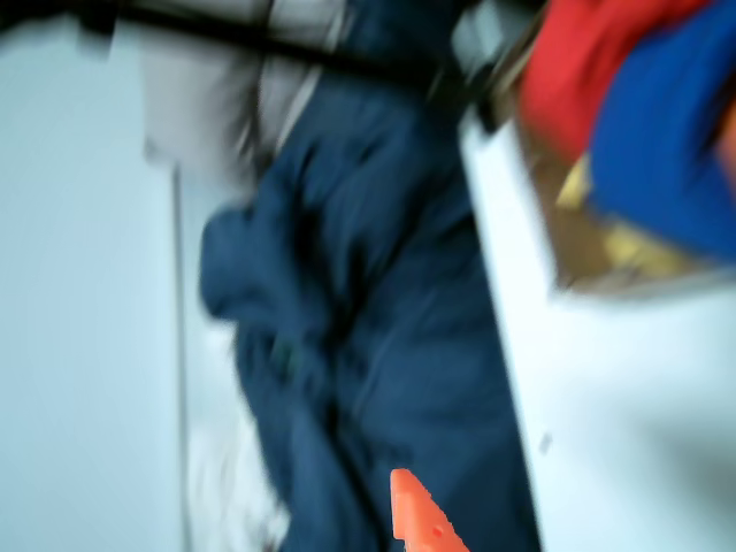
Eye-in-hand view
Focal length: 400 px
which farther the point at (385, 415) vs the point at (507, 234)	The point at (385, 415)
d(the point at (603, 151), the point at (267, 480))	987 millimetres
the point at (189, 361) camera range	1071 millimetres
